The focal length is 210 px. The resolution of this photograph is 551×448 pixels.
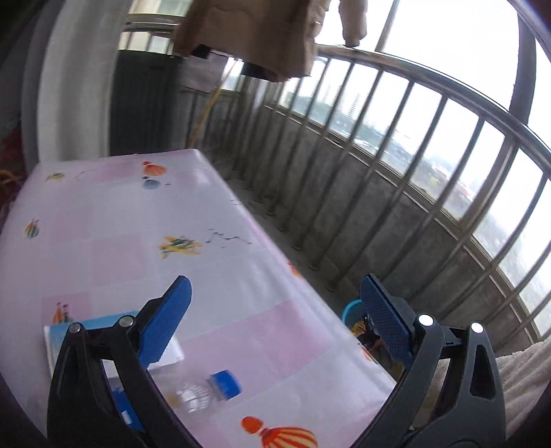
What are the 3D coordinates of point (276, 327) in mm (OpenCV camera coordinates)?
(3, 147, 261)

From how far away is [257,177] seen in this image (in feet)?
5.008

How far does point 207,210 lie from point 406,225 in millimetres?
792

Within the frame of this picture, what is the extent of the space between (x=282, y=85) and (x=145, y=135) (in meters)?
0.870

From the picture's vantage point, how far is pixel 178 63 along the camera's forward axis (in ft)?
2.228

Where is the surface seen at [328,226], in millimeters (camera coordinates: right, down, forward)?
(288, 39, 1108)

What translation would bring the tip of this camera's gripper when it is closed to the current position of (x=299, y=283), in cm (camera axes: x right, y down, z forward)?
(4.3, 7.1, 20.9)

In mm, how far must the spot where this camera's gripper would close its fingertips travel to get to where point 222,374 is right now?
133

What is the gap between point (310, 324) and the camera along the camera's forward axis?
0.280 metres

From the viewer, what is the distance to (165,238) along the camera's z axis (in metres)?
0.318

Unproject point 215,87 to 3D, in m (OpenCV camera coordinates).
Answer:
(-0.386, -0.878, 1.180)

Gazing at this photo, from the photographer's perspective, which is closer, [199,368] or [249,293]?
[199,368]

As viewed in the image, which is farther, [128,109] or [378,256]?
[378,256]

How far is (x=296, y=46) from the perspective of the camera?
54.3cm

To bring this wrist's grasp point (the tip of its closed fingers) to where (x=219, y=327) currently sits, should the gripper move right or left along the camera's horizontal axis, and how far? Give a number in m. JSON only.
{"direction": "left", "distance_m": 0.067}

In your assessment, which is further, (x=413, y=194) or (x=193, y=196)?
(x=413, y=194)

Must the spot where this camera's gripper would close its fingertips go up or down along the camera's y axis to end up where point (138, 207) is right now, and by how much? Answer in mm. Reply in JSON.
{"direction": "up", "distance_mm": 57}

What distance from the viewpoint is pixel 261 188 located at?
59.02 inches

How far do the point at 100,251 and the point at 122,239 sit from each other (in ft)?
0.146

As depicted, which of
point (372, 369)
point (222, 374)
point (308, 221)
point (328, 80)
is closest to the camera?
point (222, 374)

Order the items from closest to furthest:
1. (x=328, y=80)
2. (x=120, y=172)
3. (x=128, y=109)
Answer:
(x=120, y=172), (x=128, y=109), (x=328, y=80)

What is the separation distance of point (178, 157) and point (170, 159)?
1.08 inches

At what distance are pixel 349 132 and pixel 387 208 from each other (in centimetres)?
38.6

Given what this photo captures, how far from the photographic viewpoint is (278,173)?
4.415 feet

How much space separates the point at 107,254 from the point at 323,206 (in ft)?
3.303

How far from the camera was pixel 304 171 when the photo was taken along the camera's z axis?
115.4 cm

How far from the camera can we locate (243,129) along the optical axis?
156.9 cm
